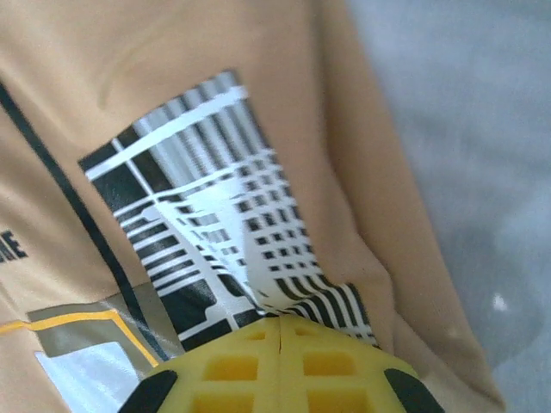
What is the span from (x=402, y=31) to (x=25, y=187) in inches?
4.26

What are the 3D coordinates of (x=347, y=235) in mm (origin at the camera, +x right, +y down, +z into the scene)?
(15, 6, 73)

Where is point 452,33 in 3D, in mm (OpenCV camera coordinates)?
(36, -35, 67)

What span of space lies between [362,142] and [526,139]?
33 mm

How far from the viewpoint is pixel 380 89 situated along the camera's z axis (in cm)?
7.4

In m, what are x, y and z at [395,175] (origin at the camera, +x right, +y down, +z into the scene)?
(0.026, -0.007, 0.072)

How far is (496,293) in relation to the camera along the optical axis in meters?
0.077

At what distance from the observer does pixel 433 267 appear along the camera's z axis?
78mm

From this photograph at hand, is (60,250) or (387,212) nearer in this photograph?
(387,212)

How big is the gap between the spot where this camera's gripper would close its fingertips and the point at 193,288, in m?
0.028

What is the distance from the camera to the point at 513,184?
70 mm

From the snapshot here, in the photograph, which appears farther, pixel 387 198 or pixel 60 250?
pixel 60 250

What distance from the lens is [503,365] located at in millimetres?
81

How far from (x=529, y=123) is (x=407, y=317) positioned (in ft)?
0.166

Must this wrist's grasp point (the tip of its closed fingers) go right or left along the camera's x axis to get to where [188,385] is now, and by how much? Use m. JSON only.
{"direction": "left", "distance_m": 0.017}

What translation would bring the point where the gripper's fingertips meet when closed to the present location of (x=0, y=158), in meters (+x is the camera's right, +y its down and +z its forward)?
(-0.082, -0.049, 0.004)

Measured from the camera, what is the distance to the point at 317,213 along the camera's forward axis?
0.070 metres

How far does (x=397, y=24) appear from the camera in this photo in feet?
0.229

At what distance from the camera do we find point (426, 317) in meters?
0.082

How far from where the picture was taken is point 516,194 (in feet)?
0.232

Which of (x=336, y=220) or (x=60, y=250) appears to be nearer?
(x=336, y=220)

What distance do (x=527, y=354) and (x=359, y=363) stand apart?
1.75 inches

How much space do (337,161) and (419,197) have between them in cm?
2.1

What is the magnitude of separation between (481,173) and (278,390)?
6.0 centimetres
